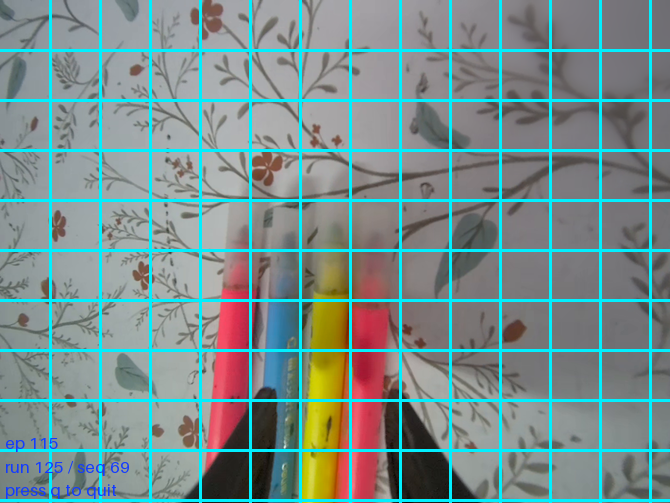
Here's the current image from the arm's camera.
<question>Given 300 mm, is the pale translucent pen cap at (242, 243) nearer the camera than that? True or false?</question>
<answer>True</answer>
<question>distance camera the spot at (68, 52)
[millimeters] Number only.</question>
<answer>160</answer>
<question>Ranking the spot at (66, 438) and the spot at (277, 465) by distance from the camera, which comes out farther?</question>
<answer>spot at (66, 438)</answer>
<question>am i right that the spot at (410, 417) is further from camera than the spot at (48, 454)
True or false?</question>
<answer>False</answer>
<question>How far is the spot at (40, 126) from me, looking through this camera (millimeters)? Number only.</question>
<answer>169</answer>
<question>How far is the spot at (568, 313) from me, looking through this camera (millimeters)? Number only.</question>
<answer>98</answer>
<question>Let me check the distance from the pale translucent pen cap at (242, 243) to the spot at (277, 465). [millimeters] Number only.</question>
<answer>88</answer>
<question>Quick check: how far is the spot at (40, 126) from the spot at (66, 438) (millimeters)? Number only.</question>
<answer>183</answer>
